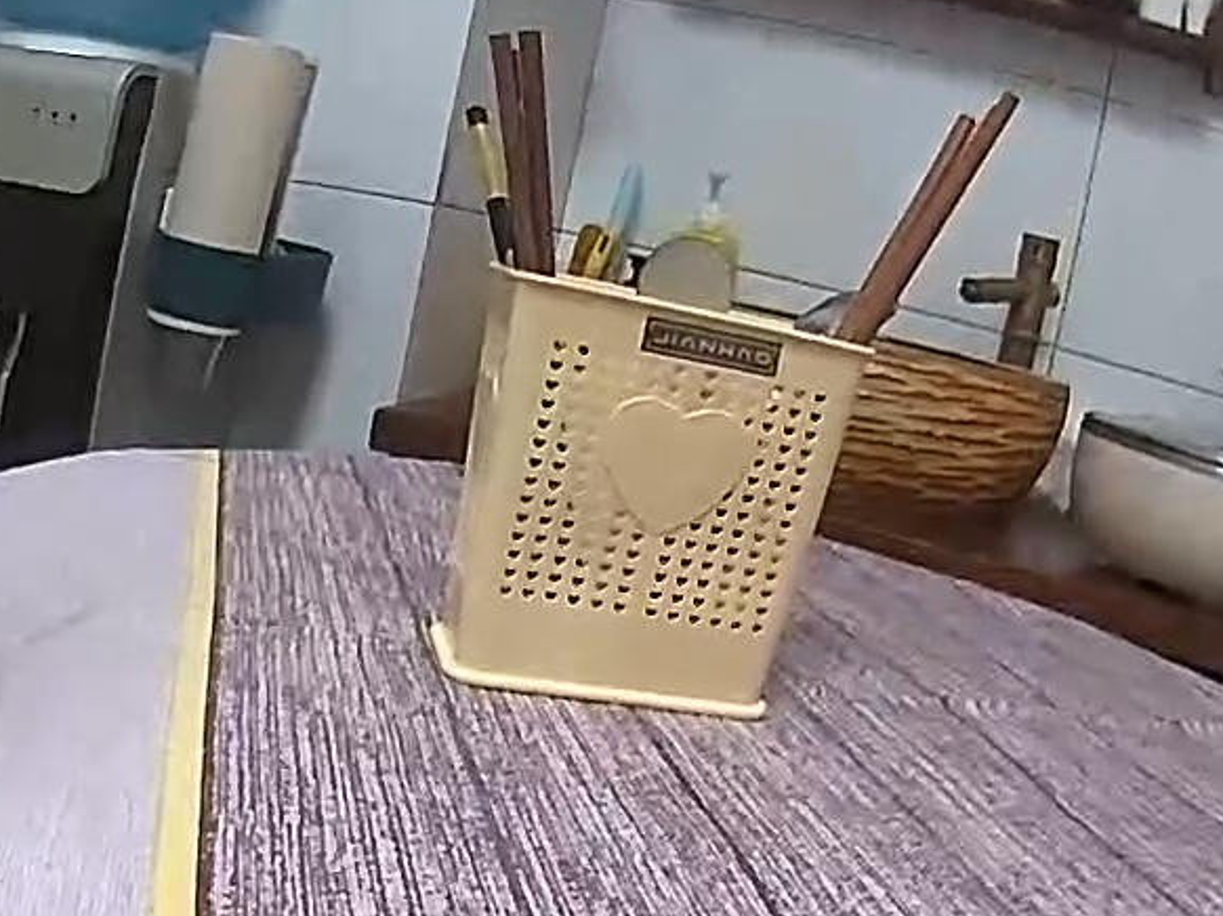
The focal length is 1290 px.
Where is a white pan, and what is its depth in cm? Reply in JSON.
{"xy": [1207, 519], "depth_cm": 91.3}
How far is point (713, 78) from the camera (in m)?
1.394
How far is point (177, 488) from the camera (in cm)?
65.8
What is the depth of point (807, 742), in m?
0.495
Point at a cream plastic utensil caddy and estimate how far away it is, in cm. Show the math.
Location: (646, 452)
Endpoints: (468, 470), (813, 535)
Span in the image = √((813 - 468)² + (535 - 470)²) = 351 px
Actual span ≈ 13.5 cm
Depth = focal length · actual span / span in the image = 1290 · 13.5 / 351 = 49.6 cm
